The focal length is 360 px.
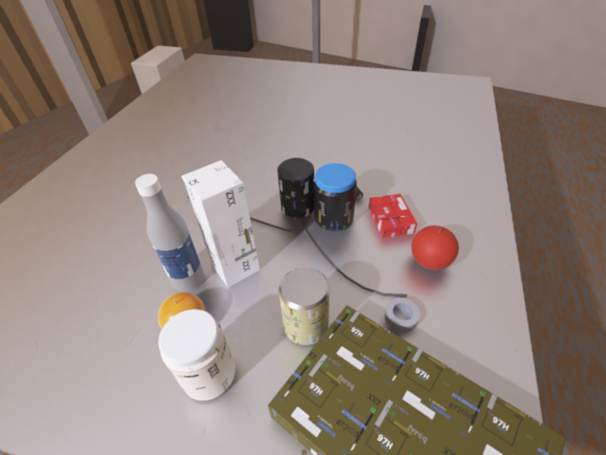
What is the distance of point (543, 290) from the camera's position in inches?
54.15

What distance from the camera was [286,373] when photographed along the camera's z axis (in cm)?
54.6

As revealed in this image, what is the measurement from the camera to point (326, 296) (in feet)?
1.68

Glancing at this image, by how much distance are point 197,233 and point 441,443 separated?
0.56 m

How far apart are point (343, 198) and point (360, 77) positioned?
755mm

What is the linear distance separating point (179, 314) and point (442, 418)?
35.9cm

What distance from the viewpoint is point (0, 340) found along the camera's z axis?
0.60 meters

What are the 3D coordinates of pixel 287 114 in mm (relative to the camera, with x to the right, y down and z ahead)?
(-47, -340, 1098)

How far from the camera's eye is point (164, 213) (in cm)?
54.4

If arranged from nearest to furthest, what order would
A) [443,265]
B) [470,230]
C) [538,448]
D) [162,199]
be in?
1. [538,448]
2. [162,199]
3. [443,265]
4. [470,230]

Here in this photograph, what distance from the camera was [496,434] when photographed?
17.16 inches

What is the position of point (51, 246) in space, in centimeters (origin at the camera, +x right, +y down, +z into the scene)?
(-51.5, 4.0, 74.6)

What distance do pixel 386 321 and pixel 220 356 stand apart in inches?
10.79

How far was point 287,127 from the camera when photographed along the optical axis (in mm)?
1049

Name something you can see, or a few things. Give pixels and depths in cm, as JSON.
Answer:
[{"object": "box", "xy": [397, 401], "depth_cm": 46.6}, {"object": "jar", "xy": [334, 196], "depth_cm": 67.8}]

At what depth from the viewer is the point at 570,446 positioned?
101.7 centimetres

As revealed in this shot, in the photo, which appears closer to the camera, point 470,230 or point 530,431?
point 530,431
